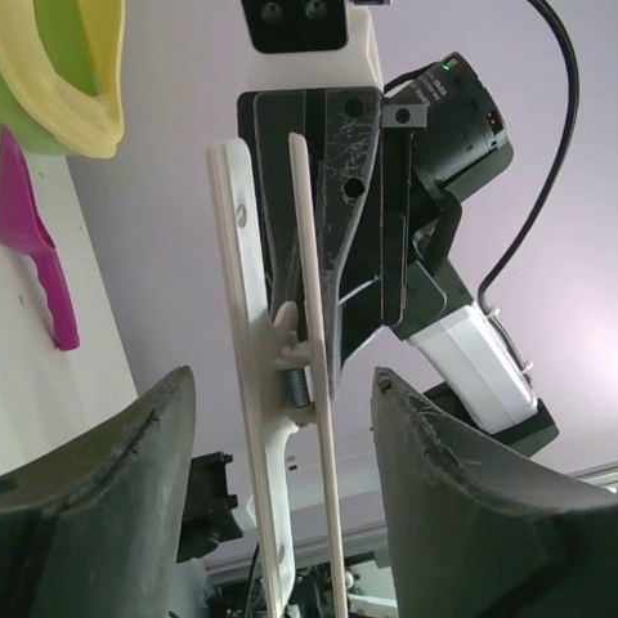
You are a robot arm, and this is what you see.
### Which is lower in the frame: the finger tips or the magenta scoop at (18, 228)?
The finger tips are lower in the frame.

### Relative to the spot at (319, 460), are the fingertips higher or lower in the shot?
In the shot, the fingertips appear higher than the spot at (319, 460).

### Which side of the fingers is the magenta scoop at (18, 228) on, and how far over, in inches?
I'd say 9.7 inches to the left.

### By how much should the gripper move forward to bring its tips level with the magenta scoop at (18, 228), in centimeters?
The magenta scoop at (18, 228) is 30.1 centimeters ahead.

